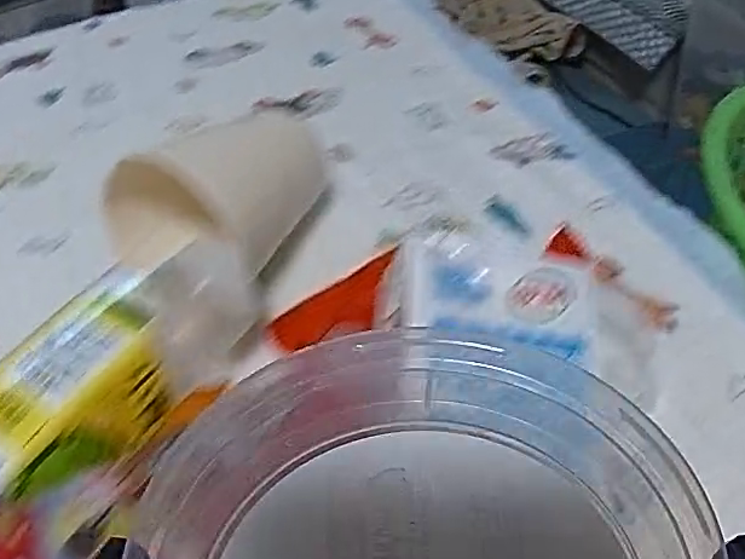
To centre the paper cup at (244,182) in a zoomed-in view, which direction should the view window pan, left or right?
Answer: left
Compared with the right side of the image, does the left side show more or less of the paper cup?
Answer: more
